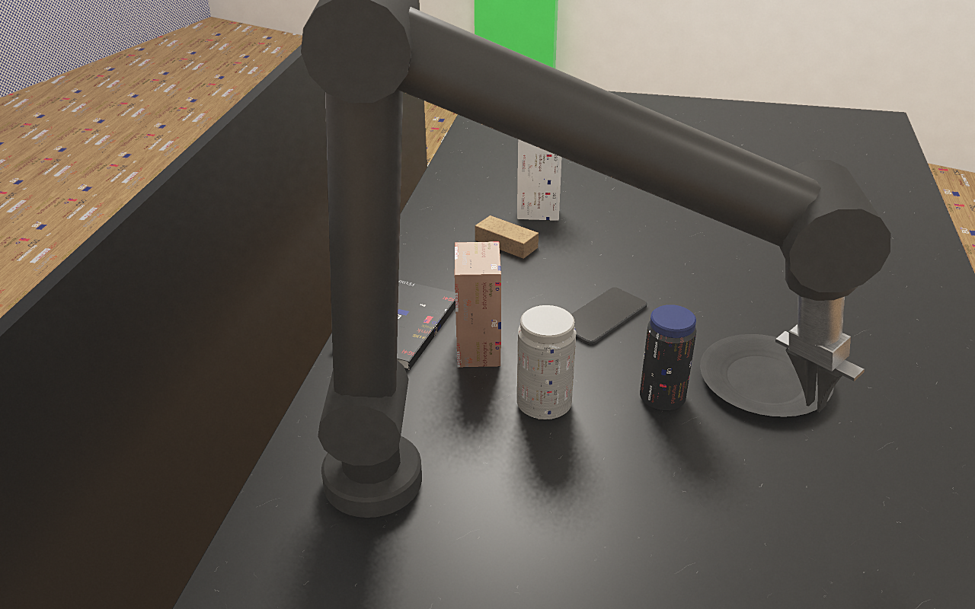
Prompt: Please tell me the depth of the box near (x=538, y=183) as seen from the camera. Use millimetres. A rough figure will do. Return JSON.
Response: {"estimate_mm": 1693}

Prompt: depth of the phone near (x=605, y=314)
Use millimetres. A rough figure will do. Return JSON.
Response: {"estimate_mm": 1468}

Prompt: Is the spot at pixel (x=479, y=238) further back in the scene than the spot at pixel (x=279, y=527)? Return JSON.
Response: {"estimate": true}

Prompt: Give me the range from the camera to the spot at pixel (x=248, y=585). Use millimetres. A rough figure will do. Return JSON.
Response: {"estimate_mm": 1048}

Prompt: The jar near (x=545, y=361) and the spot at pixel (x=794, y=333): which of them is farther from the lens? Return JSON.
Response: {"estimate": "jar near (x=545, y=361)"}

